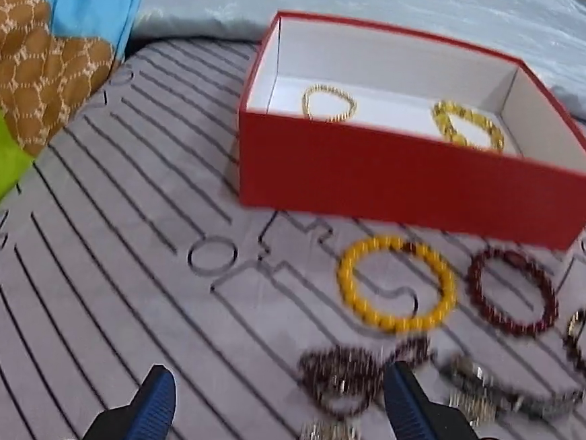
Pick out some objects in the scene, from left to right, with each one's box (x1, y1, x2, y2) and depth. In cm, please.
1. dark beaded necklace: [299, 335, 431, 420]; 17.6 cm
2. gold bracelet: [337, 235, 457, 334]; 21.4 cm
3. gold bracelet: [433, 100, 505, 152]; 32.8 cm
4. silver jewelry piece: [439, 354, 584, 428]; 17.5 cm
5. dark red bead bracelet: [466, 248, 559, 338]; 22.3 cm

